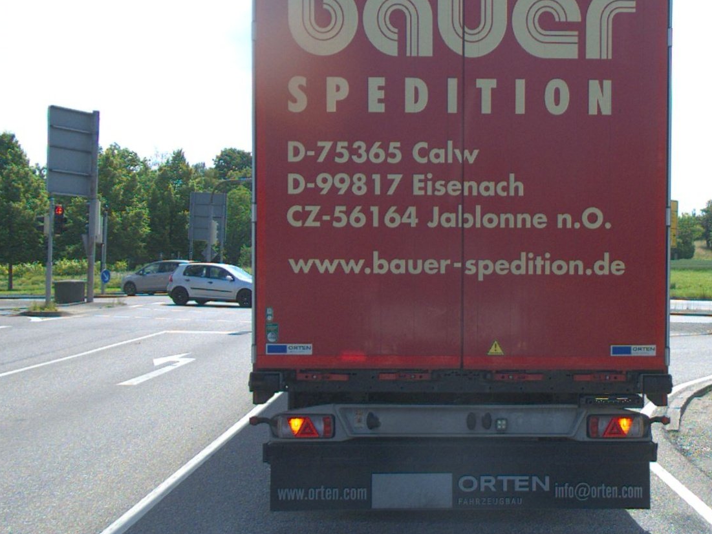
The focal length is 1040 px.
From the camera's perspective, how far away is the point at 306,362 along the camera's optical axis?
249 inches

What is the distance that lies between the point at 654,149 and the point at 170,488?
3988mm

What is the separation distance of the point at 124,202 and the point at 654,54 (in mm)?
73913

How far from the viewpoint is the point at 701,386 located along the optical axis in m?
13.5

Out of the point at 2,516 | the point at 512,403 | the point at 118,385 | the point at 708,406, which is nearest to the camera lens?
the point at 2,516

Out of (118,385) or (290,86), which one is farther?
(118,385)

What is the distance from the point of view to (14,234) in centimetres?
7403

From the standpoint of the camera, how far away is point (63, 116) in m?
36.1

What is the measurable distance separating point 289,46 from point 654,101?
7.27 ft

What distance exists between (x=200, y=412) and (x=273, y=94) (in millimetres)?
5712

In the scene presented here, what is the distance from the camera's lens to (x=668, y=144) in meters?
6.15

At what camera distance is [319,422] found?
6.56m

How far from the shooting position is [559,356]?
6314 mm

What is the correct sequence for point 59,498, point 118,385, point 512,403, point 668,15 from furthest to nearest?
point 118,385, point 512,403, point 59,498, point 668,15

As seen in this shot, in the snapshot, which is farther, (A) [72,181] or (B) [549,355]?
(A) [72,181]

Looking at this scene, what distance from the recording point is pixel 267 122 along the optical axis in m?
6.30

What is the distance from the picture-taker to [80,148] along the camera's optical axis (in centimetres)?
3683

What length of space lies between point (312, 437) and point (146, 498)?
142 centimetres

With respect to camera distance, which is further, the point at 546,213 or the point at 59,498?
the point at 59,498

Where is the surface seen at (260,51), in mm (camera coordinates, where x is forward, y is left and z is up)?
(6131, 544, 1187)

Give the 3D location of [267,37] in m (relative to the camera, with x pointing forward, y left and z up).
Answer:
(6.31, 0.52, 1.30)

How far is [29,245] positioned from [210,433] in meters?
69.1

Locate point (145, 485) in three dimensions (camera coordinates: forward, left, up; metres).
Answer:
(7.57, 1.48, -1.48)
